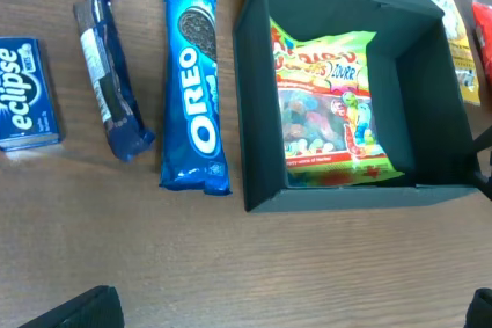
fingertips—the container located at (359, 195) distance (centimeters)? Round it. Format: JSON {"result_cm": 21}
